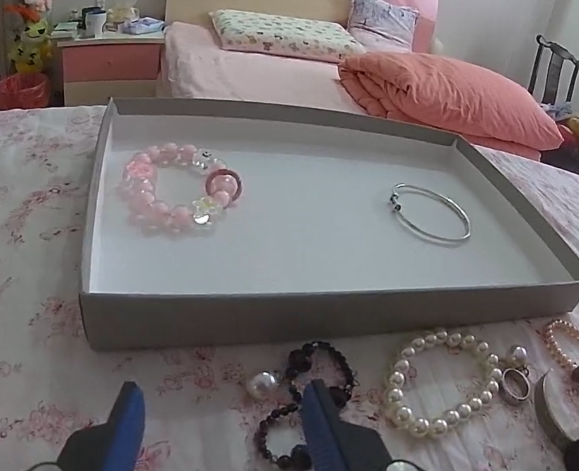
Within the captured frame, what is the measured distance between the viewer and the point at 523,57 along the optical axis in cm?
264.2

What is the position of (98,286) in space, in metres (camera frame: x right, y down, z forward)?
(-0.092, 0.023, 0.192)

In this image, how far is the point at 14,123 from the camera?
0.313m

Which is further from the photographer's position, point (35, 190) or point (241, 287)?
point (35, 190)

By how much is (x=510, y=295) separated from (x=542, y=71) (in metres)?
2.834

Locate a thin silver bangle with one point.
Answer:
[432, 211]

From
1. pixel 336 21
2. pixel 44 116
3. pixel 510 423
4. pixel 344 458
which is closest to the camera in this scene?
pixel 344 458

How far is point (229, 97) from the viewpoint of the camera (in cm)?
124.8

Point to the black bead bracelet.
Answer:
[300, 412]

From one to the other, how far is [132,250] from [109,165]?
0.091m

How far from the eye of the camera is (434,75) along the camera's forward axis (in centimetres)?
121.7

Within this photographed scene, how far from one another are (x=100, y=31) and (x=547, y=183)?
181.5 cm

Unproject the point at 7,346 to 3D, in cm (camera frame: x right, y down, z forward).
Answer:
(-12.3, 4.6, 15.4)

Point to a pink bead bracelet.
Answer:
(173, 193)

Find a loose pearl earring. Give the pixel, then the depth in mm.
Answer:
[261, 386], 166 mm

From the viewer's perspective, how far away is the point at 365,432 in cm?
9.0

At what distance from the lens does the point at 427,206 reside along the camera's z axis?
33.2 centimetres

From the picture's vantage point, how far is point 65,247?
0.688ft

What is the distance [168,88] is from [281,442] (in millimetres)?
1508

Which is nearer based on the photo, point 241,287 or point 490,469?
point 490,469

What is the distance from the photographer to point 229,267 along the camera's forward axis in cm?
22.5
